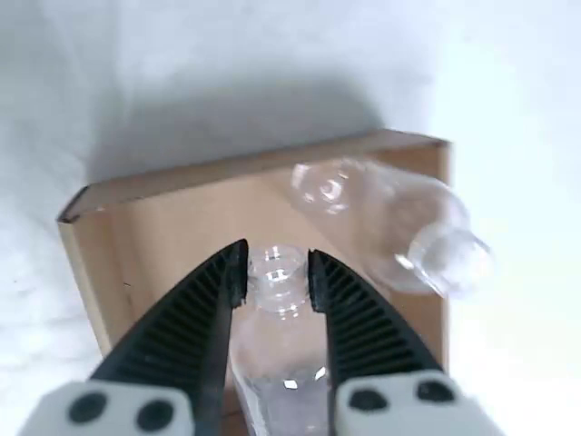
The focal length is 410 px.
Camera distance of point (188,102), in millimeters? 188 mm
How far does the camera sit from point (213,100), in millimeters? 191 mm
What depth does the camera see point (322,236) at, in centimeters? 21.8 cm
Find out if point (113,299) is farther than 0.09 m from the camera yes
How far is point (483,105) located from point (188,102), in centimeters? 15.7 cm
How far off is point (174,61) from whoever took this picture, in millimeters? 181 mm
